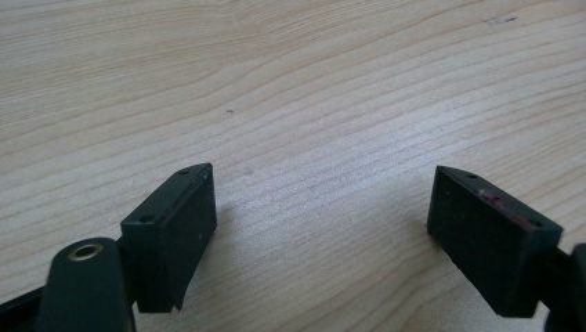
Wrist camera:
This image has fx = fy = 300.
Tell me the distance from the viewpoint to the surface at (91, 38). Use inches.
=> ~5.9 inches.
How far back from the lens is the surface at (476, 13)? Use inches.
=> ~6.4 inches.
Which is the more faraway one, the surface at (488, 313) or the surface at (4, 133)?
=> The surface at (4, 133).
